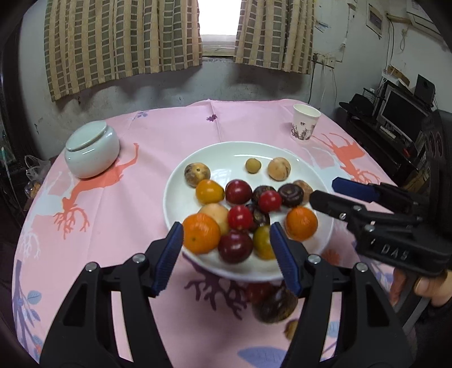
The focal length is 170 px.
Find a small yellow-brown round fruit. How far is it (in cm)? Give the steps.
Position in the image: (197, 171)
Opposite edges: (185, 179), (207, 166)
Apparent size = sqrt((207 - 185)**2 + (179 - 166)**2) = 26 px
Physical size ~ 4.0 cm
Distance from the camera = focal length * physical size / apparent size = 170 * 4.0 / 26 = 26.2 cm
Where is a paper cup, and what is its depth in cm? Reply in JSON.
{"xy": [306, 117], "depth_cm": 35.0}
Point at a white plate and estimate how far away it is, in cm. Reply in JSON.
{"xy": [225, 158], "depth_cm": 32.2}
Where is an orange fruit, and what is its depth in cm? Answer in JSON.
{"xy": [201, 230], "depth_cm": 17.3}
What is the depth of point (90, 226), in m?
0.210
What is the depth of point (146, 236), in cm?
21.5
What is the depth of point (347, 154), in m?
0.370
